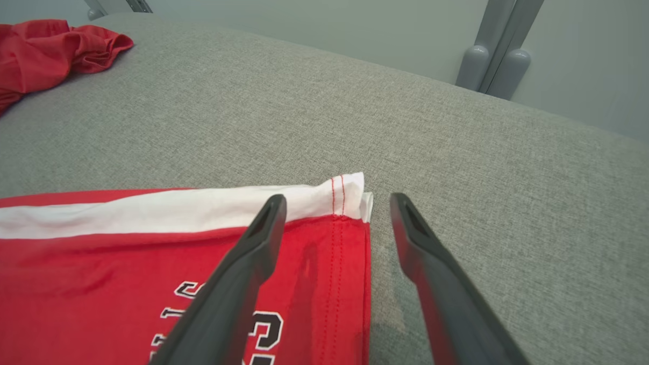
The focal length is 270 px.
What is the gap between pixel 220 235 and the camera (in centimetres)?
15.1

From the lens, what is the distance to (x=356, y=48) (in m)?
0.511

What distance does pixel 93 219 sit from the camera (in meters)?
0.158

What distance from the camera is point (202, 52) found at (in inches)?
10.59

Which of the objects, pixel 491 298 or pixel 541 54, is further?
pixel 541 54

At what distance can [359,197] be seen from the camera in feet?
0.479

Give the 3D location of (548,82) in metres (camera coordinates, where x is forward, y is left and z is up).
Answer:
(0.402, -0.355, 0.159)

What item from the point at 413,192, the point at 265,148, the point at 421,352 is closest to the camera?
the point at 421,352

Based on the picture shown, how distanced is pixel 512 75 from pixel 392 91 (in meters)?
0.342

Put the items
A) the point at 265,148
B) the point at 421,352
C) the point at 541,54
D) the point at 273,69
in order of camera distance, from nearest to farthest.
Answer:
the point at 421,352
the point at 265,148
the point at 273,69
the point at 541,54

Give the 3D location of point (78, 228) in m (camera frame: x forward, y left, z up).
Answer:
(0.158, 0.150, -0.028)

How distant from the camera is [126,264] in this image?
5.88 inches

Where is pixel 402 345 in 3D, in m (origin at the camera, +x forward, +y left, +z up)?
(0.119, -0.035, -0.074)

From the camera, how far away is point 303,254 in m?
0.143

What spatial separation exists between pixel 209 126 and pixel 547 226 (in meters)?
0.232

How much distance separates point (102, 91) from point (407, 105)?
0.940 feet

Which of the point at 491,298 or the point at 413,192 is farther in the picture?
the point at 413,192

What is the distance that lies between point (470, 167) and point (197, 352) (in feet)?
0.550

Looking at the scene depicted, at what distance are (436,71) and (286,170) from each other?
42.2 centimetres

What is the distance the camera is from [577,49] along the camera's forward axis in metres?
0.344

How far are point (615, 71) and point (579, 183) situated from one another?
348mm

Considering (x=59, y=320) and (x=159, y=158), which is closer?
(x=59, y=320)

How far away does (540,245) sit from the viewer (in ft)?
0.442
